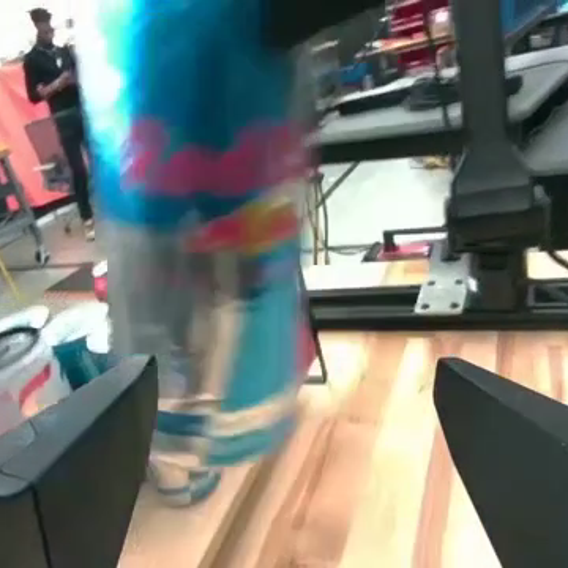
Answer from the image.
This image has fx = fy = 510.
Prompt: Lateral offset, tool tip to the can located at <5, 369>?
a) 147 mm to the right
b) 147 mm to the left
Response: b) 147 mm to the left

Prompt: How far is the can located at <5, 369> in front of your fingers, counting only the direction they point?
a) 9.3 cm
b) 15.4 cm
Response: b) 15.4 cm

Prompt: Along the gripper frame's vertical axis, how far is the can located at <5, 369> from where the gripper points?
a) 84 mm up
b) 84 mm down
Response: b) 84 mm down

